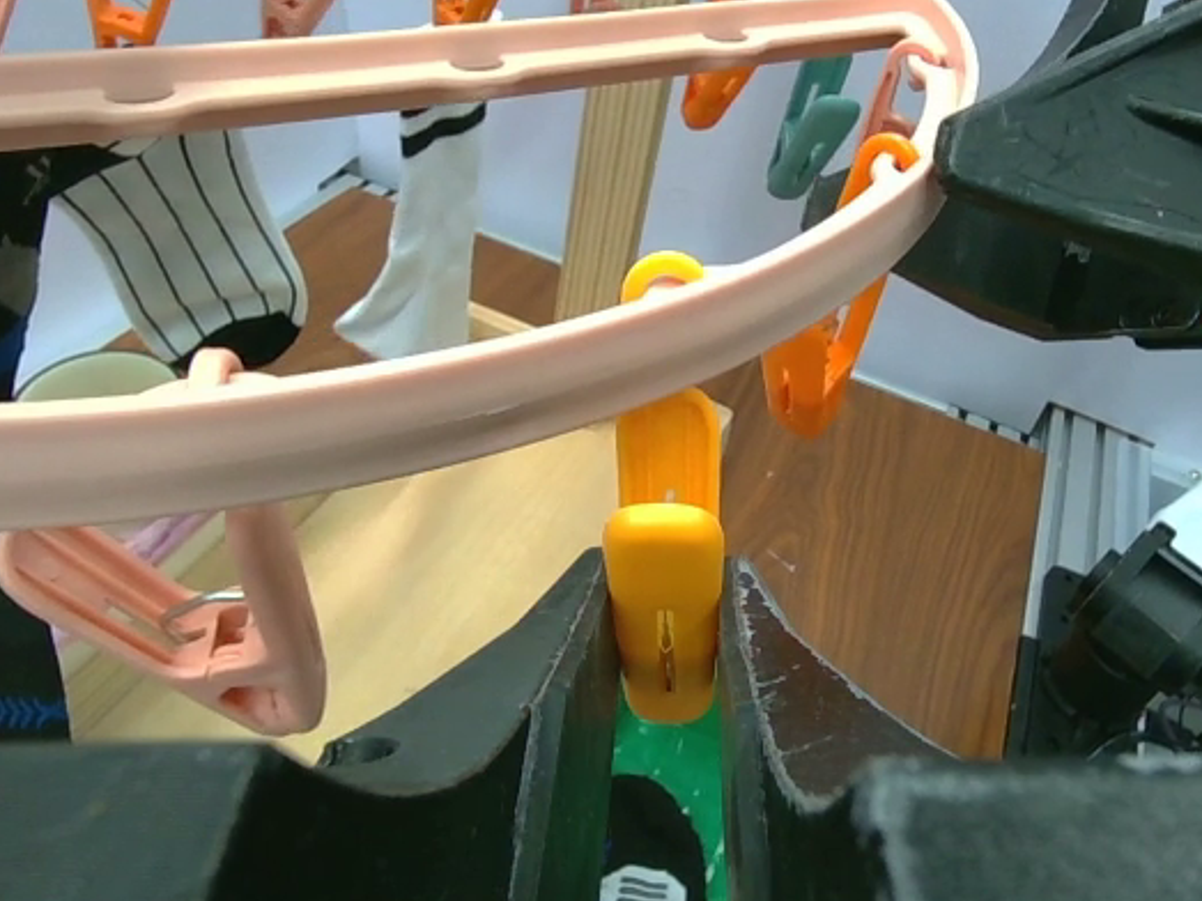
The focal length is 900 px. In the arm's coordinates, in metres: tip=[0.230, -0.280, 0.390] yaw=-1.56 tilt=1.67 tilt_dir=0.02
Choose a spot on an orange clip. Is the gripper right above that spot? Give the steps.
Orange clip: pixel (665, 589)
Where the gripper would land: (668, 571)
Gap right in the picture ~ -0.002 m
Gap up in the picture ~ -0.019 m
Picture right, in the arm's axes = (cos(yaw), sin(yaw)) = (cos(-1.56), sin(-1.56)) = (0.011, -1.000)
Picture up, in the arm's axes = (-sin(yaw), cos(yaw)) = (1.000, 0.011)
Move = gap right * picture right + gap up * picture up = -0.002 * (0.011, -1.000) + (-0.019) * (1.000, 0.011) = (-0.019, 0.002) m
Target = tip + move = (0.230, -0.280) + (-0.019, 0.002) = (0.211, -0.278) m
Distance to move = sqrt((-0.019)**2 + 0.002**2) = 0.019 m
Lined up (within 0.02 m)? 0.019 < 0.02, so yes
